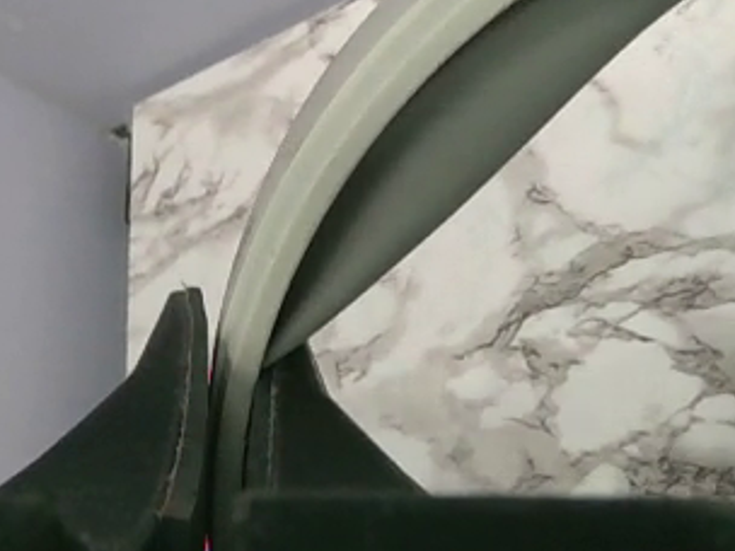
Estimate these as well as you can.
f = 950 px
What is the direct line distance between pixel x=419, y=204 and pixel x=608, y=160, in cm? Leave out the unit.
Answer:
31.3
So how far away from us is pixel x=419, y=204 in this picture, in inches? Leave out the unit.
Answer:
4.7
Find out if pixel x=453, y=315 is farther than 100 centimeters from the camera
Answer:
No.
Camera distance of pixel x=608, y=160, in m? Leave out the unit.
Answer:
0.413
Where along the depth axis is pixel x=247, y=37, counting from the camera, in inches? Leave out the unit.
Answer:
21.9
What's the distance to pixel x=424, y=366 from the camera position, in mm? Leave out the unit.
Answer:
430
